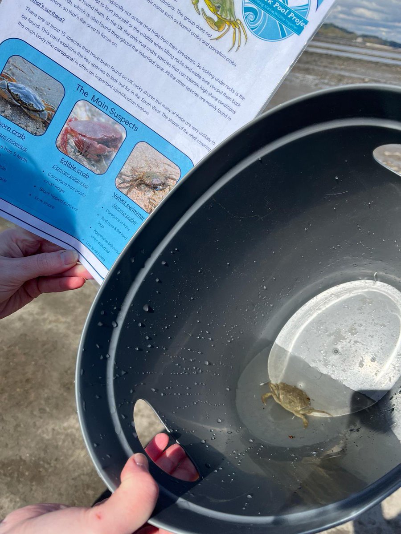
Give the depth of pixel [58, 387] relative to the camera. 24 inches
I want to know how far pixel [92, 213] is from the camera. 16 inches
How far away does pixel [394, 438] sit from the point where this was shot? 17 inches
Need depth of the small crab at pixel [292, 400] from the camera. 18 inches
